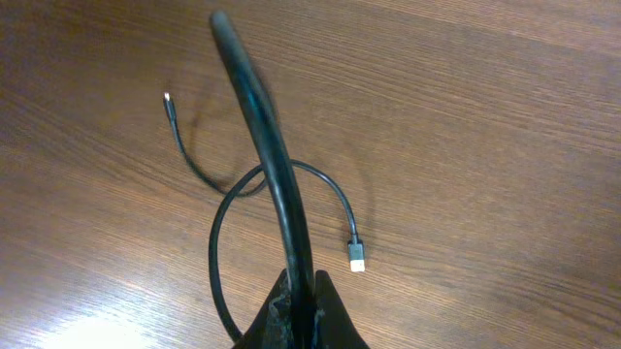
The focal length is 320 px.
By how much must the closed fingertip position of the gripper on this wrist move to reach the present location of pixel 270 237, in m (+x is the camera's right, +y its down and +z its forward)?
(-0.042, 0.032, 0.233)

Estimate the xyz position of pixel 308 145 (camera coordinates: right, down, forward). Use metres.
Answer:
(-0.004, -0.031, 0.340)

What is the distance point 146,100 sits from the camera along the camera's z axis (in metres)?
0.368

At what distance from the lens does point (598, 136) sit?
0.314 m

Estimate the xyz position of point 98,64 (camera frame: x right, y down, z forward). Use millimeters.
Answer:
(-261, -136, 383)

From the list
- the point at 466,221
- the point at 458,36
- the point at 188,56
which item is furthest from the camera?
the point at 188,56

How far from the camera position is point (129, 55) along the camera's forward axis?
1.248 feet

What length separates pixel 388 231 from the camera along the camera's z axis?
0.318m

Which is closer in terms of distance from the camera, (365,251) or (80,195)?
(365,251)

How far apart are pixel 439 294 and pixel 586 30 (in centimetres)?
32.0

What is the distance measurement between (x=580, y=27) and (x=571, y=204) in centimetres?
19.1

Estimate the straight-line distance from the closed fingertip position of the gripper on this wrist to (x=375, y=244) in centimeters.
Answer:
23.4

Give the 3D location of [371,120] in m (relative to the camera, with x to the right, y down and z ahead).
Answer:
(0.064, -0.059, 0.339)

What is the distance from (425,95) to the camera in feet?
1.109

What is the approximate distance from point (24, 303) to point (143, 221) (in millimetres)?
156

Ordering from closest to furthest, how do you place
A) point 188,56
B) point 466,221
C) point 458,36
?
point 466,221, point 458,36, point 188,56

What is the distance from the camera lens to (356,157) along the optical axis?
33.4 centimetres

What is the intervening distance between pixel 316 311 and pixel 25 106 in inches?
19.09

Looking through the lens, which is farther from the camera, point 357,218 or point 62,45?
point 62,45

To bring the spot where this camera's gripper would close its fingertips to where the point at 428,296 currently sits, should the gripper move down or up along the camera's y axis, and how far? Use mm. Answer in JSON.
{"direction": "down", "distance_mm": 84}

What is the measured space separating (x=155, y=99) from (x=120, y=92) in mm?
47

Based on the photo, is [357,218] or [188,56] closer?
[357,218]

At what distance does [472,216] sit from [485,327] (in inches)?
4.10

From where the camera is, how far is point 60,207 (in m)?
0.356

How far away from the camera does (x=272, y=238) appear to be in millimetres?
328

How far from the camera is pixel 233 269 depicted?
0.326 metres

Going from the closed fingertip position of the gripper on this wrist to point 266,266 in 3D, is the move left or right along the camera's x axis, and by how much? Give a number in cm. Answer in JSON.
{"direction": "left", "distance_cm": 4.5}
